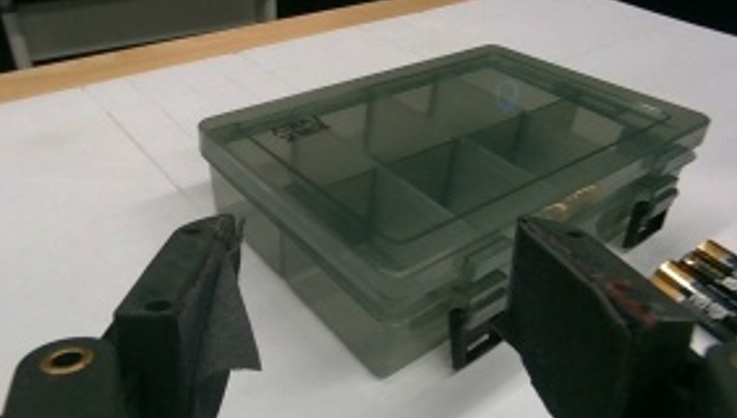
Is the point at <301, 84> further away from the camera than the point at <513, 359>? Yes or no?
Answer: yes
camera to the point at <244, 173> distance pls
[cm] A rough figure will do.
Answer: 23
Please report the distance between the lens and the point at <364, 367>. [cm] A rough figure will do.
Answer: 20
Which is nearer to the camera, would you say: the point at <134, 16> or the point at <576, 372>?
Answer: point at <576, 372>
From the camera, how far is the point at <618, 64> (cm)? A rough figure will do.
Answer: 49
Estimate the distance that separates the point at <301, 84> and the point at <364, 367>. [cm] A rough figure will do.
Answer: 25
